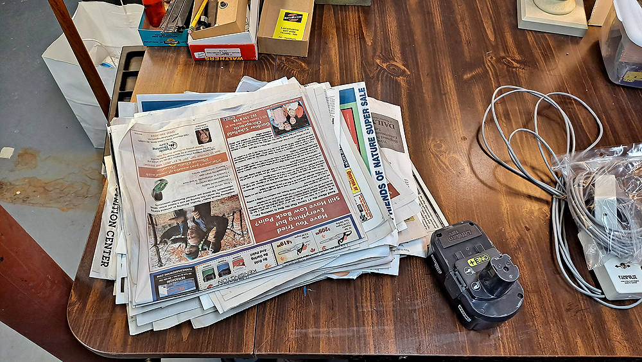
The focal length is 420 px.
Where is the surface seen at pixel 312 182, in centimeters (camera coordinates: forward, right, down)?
(60, -1, 0)

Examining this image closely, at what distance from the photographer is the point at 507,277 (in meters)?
0.49

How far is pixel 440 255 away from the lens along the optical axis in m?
0.55

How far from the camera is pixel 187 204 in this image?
22.8 inches

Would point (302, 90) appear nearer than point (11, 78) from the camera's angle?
Yes

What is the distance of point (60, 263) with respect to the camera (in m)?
1.32

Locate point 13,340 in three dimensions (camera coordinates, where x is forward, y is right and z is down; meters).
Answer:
(1.20, -0.87, 0.45)

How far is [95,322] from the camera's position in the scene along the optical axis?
53 centimetres

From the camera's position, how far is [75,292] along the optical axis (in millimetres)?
552

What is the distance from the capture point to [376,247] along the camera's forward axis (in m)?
0.56

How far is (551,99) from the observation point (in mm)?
752

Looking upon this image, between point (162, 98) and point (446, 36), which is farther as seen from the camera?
point (446, 36)

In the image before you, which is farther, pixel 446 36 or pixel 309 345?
pixel 446 36

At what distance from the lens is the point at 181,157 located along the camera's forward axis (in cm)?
62

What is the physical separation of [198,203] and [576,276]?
20.7 inches

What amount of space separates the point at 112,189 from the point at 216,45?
32 centimetres

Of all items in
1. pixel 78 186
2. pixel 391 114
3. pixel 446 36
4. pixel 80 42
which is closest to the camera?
pixel 391 114

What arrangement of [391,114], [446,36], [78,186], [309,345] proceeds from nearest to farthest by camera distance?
[309,345]
[391,114]
[446,36]
[78,186]

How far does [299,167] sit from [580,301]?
42cm

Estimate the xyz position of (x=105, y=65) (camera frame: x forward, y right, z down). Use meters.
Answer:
(1.33, -0.68, -0.36)

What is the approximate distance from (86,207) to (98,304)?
1016mm

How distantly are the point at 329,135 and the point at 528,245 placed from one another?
0.33m

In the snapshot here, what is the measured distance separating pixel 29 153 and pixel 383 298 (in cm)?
150
